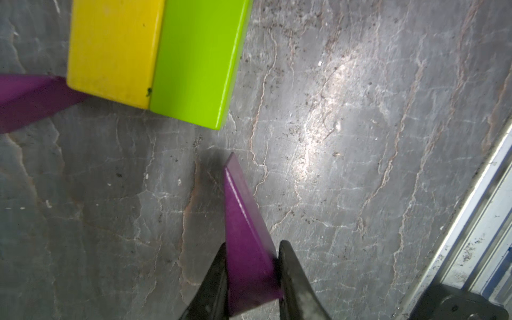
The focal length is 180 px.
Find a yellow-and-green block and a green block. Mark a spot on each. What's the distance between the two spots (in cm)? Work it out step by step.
Yellow-and-green block: at (155, 54), depth ≈ 6.8 cm
Green block: at (203, 26), depth ≈ 6.6 cm
Offset in the image plane ≈ 2.1 cm
Depth offset = 6.8 - 6.6 = 0.2 cm
Straight-line distance = √(offset in the image plane² + depth offset²) = √(2.1² + 0.2²) = 2.1 cm
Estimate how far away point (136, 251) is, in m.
0.115
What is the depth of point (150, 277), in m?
0.120
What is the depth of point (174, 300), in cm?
12.5
